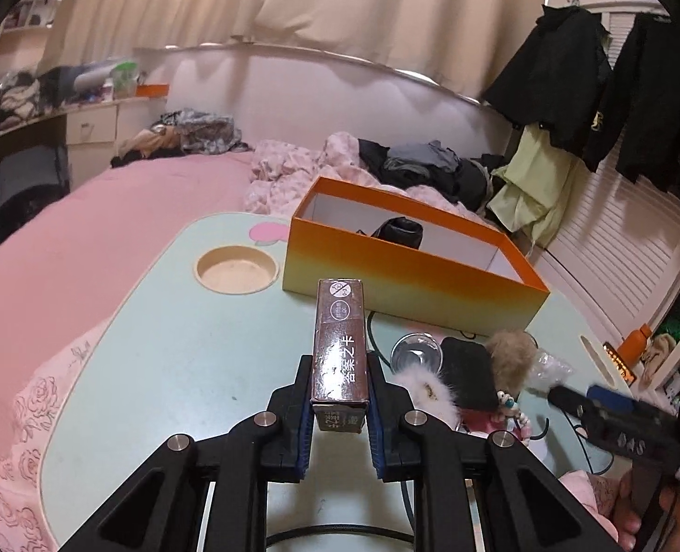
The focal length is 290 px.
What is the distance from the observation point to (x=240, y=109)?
44.24 inches

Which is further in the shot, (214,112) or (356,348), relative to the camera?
(214,112)

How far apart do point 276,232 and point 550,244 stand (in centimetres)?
110.9

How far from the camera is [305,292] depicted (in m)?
0.233

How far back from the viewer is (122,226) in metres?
0.533

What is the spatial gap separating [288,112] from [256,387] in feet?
4.265

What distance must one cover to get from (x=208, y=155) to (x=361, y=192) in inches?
44.06

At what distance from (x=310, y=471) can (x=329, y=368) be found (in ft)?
0.241

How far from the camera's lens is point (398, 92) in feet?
3.616

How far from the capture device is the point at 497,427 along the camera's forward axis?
0.153 meters

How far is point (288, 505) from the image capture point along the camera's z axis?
103 millimetres

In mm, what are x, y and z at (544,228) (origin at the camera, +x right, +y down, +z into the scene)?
(785, -194, 895)

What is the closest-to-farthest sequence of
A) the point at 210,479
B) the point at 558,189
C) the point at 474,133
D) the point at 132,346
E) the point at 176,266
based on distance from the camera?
the point at 210,479, the point at 132,346, the point at 176,266, the point at 558,189, the point at 474,133

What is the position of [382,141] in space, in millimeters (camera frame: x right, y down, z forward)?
(199, -634, 1238)

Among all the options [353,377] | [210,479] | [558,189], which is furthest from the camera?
[558,189]

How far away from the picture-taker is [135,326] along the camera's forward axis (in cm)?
16.4

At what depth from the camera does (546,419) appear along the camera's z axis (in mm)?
168

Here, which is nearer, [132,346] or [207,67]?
[132,346]

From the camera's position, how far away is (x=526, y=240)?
1000 millimetres

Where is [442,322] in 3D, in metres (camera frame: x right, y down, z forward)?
(0.089, 0.039, 0.237)

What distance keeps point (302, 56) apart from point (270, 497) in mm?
1411

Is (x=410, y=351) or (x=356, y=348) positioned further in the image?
(x=410, y=351)

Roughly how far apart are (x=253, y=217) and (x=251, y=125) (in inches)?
43.47
